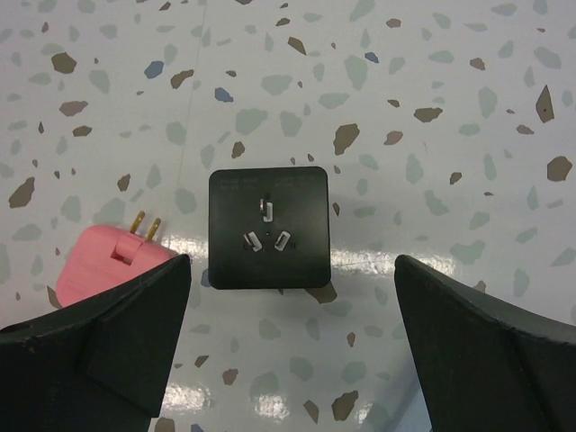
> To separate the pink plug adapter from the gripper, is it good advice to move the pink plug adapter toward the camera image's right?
no
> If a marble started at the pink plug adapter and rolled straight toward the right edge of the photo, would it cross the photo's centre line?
yes
